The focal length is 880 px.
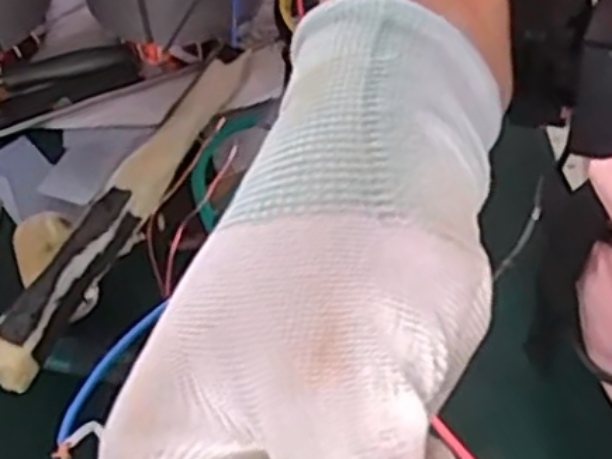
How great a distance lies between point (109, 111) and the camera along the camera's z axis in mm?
694

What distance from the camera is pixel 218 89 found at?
2.187 feet

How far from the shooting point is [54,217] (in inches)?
23.53

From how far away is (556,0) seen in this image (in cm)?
22.7

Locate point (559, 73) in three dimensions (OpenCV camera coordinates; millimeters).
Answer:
(68, -42, 233)

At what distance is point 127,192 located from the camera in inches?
22.94

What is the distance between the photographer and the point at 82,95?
0.694m

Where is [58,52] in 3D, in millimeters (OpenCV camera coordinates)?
(-209, -149, 719)

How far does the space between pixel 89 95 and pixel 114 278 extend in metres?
0.175

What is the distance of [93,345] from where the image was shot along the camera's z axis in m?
0.586

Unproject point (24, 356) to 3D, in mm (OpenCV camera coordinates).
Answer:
(-161, 70, 507)

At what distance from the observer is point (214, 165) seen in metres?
0.631

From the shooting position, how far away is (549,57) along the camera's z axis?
23.1 centimetres

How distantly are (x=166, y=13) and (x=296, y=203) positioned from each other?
0.530 meters
